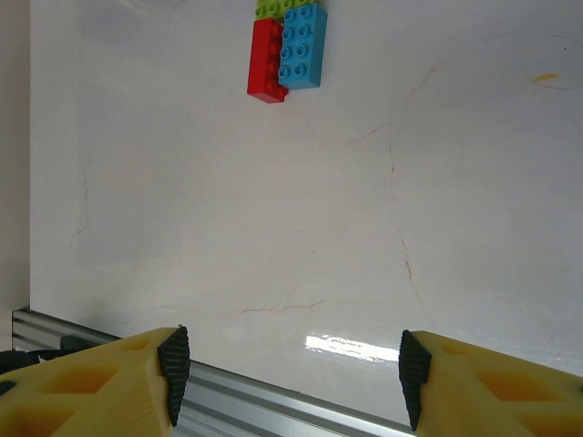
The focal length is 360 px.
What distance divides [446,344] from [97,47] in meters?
0.602

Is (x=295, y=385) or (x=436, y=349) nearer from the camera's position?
(x=436, y=349)

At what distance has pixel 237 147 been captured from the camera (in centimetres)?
36.1

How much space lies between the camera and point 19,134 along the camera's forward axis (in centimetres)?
69.1

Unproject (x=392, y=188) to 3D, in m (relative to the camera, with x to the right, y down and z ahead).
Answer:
(0.078, -0.023, 0.273)

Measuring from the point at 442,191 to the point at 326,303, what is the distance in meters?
0.130

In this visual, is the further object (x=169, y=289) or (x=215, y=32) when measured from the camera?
(x=169, y=289)

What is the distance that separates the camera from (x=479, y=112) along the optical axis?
9.42 inches

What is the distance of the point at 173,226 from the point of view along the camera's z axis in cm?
41.7

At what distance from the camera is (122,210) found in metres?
0.477

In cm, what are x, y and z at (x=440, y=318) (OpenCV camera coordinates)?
(10.7, 7.1, 25.3)

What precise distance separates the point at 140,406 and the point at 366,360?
0.810ft

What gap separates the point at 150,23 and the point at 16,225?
0.500 m

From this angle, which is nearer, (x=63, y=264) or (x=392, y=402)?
(x=392, y=402)

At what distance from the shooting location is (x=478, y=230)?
24.0 cm

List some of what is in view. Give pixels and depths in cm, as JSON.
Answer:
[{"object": "aluminium rail", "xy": [273, 414], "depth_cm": 33.6}]

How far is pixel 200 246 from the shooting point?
0.391 metres

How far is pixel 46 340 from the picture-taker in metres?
0.598
